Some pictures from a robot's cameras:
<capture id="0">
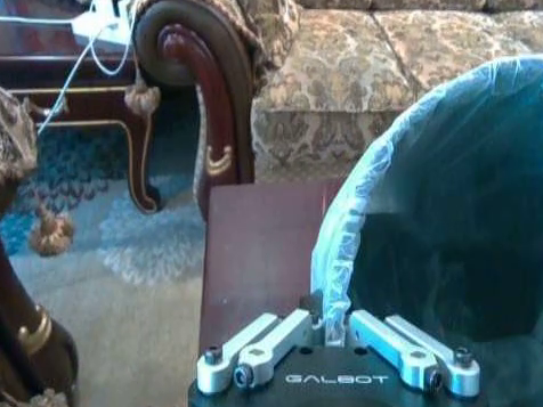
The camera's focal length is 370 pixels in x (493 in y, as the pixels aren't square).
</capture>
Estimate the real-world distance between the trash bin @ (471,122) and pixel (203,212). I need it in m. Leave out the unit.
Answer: 1.12
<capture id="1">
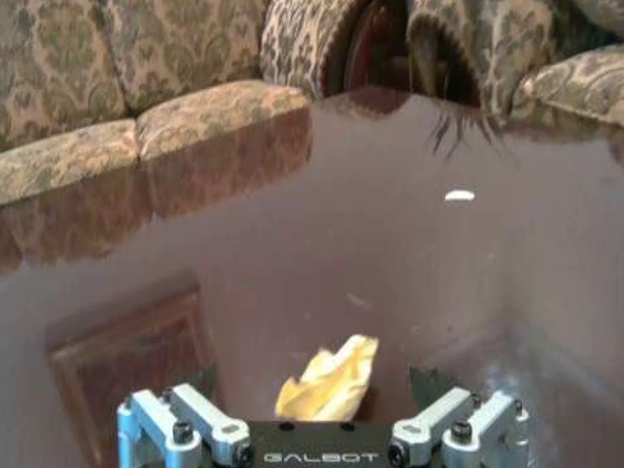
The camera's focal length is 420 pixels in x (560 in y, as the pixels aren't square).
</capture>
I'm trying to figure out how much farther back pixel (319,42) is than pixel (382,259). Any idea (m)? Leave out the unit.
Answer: 0.87
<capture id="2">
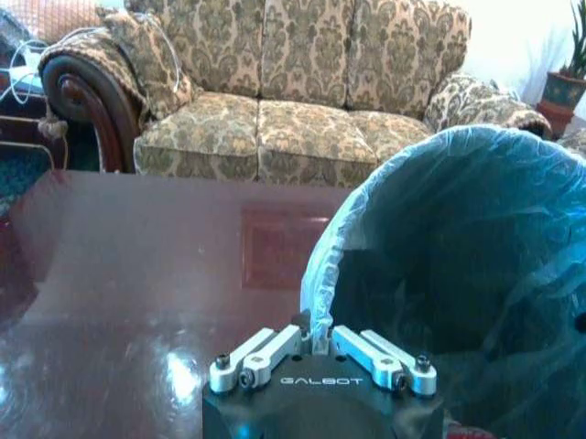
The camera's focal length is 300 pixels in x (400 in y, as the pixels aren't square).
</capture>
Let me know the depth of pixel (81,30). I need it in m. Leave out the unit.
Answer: 1.35
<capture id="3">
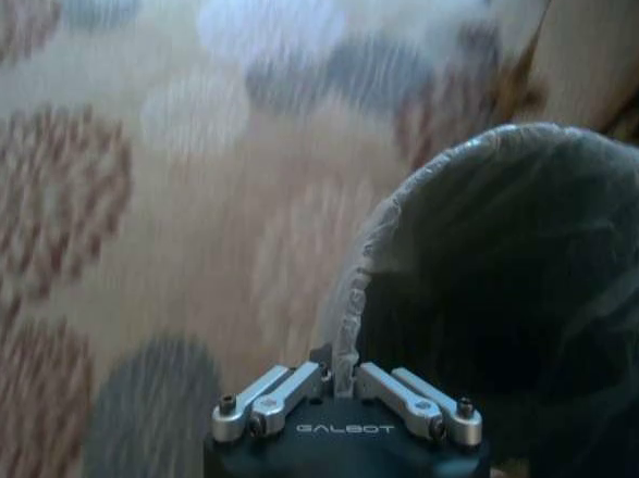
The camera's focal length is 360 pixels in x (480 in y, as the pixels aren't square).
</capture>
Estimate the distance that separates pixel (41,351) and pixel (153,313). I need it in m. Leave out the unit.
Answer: 0.18
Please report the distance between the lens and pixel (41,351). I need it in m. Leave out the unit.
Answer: 0.59
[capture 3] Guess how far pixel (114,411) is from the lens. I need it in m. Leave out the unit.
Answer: 0.58
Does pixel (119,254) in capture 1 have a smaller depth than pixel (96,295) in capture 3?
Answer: yes
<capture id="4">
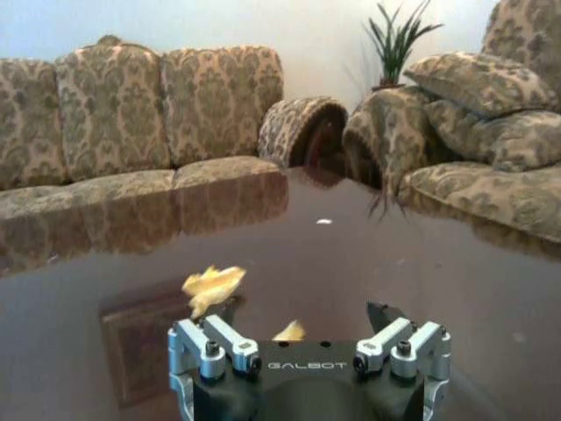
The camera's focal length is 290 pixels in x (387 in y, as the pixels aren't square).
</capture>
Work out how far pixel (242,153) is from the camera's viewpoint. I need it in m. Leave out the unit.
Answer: 1.80
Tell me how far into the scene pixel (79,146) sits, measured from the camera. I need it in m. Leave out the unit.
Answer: 1.55
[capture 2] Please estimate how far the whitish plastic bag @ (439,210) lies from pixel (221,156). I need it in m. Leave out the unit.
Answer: 1.12
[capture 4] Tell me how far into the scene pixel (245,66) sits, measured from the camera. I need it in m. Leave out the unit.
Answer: 1.79
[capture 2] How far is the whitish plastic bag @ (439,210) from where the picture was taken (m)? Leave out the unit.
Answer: 0.29
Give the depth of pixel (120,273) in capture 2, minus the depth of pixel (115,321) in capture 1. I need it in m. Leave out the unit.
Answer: 0.29
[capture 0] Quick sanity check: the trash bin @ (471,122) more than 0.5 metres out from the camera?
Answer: no
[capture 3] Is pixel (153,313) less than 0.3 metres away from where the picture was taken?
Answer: no
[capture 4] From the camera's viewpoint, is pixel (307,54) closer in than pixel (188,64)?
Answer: no
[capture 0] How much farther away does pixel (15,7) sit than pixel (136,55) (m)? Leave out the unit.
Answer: 0.25
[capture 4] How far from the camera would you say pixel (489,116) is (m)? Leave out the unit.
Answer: 0.96
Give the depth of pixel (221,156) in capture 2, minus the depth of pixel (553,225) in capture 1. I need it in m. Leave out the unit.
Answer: 0.97
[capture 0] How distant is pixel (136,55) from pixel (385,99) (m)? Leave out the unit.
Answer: 0.74
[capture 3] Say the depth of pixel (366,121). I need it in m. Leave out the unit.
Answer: 0.76
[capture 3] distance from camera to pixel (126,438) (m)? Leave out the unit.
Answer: 0.56
